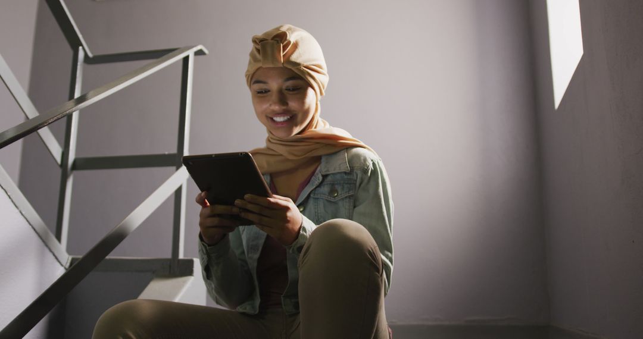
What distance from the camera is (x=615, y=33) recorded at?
4.74 feet

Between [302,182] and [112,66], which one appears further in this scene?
[112,66]

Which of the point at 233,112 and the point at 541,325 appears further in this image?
the point at 233,112

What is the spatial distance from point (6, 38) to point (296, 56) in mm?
2689

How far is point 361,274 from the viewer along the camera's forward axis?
2.22 feet

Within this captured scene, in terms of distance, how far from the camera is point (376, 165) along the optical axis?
1.08m

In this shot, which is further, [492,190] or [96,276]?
[492,190]

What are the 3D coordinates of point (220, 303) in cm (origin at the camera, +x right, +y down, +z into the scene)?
(-24, 31, 113)

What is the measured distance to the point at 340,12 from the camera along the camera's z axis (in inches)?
111

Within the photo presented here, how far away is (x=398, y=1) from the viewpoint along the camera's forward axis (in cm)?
277

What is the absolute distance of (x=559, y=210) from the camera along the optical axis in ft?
7.14

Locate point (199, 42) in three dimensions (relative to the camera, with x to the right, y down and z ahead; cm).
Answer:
(-75, -78, 296)

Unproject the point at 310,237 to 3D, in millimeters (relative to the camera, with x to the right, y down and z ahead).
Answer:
(-17, 105, 740)

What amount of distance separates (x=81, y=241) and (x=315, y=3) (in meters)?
1.96

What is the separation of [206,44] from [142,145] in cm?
72

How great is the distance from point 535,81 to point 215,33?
1854 millimetres

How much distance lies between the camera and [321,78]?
1.23 m

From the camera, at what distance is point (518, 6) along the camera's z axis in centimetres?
261

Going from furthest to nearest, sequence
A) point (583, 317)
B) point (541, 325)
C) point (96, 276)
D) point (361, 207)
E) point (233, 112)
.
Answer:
point (233, 112), point (541, 325), point (583, 317), point (96, 276), point (361, 207)

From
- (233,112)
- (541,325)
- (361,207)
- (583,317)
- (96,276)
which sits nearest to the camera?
(361,207)

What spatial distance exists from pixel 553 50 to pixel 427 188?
0.90m

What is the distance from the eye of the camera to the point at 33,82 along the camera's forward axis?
307cm

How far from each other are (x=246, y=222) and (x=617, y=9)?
128 centimetres
